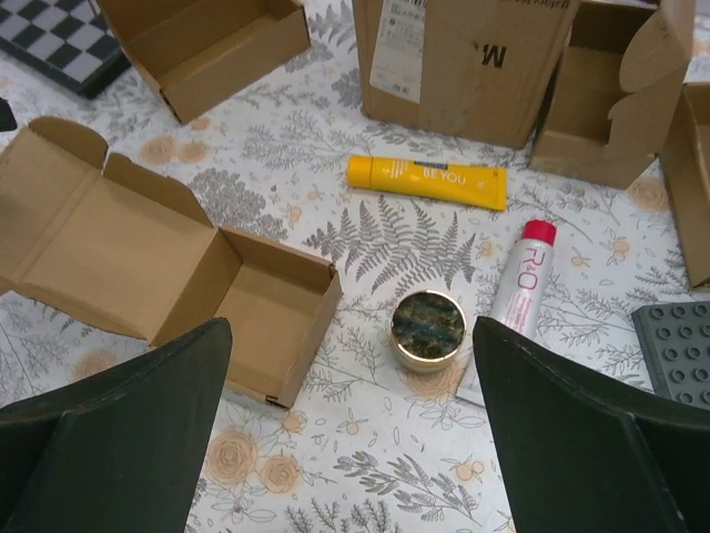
the white tube located at (526,274) left/right from fingers - 138 mm to the right.
closest to fingertips between the small round gold-lidded jar and the box located at (112,243) - The small round gold-lidded jar.
the white tube located at (526,274) forward separation from fingertips along the gripper's axis - 142 mm.
